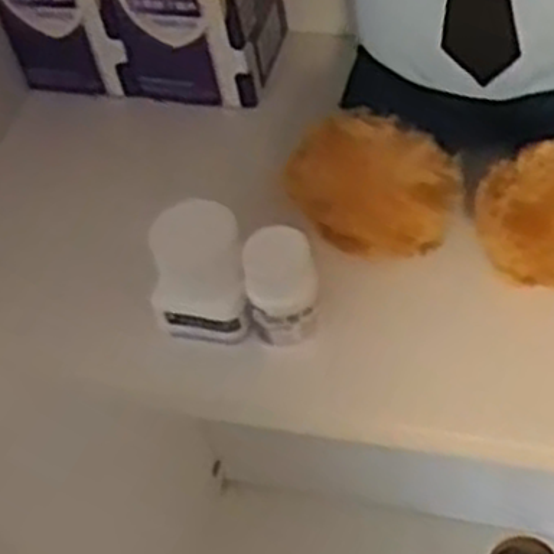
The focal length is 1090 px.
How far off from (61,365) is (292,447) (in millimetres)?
384

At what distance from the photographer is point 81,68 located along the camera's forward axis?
1.698 feet

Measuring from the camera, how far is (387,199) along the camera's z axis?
16.72 inches

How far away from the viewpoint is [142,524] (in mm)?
748

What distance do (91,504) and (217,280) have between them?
12.43 inches

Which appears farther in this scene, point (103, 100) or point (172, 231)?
point (103, 100)

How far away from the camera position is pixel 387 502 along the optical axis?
38.44 inches

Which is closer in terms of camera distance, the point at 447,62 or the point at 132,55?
the point at 447,62

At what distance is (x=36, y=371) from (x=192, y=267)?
188mm

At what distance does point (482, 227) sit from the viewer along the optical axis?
1.390 ft

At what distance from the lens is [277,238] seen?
409 millimetres

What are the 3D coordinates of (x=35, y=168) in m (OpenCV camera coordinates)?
(-0.116, -0.053, 0.528)

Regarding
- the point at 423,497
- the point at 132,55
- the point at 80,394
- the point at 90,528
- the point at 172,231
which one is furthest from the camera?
the point at 423,497

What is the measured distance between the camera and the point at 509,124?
49.1cm

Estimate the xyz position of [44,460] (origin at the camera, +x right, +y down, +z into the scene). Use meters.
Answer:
(-0.128, 0.101, 0.620)

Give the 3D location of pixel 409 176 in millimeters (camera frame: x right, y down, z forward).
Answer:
(52, -40, 425)

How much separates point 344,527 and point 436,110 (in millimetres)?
556

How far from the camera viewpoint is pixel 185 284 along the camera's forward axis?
42.0 cm

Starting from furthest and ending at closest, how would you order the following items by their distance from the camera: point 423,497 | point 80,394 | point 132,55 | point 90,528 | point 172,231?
point 423,497 → point 90,528 → point 80,394 → point 132,55 → point 172,231

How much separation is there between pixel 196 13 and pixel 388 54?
91 millimetres

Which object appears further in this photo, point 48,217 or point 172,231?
point 48,217

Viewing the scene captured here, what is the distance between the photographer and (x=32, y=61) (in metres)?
0.518

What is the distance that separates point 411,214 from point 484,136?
94 millimetres
